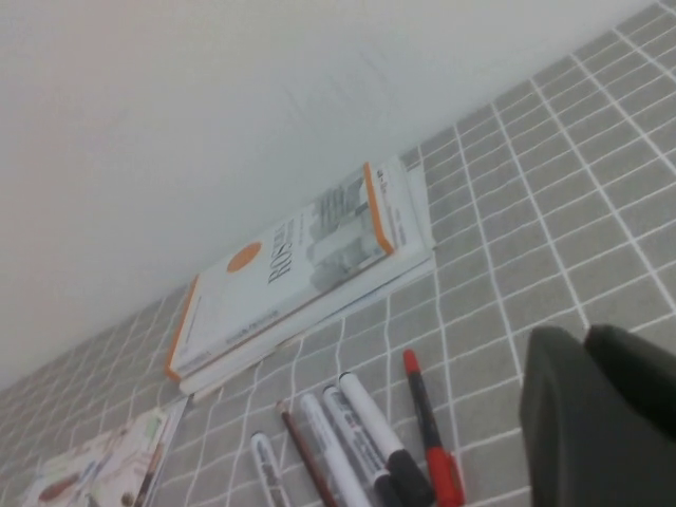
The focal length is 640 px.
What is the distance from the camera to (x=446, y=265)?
538 millimetres

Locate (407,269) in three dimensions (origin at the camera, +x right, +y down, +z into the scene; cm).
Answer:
(6.9, 0.8, 56.2)

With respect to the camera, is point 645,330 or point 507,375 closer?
point 645,330

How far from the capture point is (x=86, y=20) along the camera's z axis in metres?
0.72

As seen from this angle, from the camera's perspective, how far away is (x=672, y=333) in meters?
0.35

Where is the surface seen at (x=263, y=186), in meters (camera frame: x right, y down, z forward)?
(-0.085, -0.097, 0.826)

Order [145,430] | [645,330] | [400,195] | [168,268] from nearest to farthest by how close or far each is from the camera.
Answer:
[645,330] → [145,430] → [400,195] → [168,268]

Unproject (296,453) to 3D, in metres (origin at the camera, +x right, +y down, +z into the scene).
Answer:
(-0.024, 0.143, 0.473)

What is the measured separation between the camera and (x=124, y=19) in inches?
28.37

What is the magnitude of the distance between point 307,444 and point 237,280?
0.26m

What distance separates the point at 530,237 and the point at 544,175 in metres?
0.08

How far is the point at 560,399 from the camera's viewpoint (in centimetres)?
9.0

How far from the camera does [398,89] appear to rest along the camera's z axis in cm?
74.3

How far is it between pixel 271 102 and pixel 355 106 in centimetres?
10.0

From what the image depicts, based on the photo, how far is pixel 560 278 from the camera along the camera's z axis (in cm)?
43.9

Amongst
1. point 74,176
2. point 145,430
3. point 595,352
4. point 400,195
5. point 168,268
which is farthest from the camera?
point 168,268

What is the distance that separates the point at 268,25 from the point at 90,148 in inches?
11.06

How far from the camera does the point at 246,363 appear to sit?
0.61m

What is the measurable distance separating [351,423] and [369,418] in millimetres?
15

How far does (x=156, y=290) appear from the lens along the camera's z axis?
933mm

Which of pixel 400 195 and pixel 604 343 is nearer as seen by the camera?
pixel 604 343

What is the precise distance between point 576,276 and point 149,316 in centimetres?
63.6
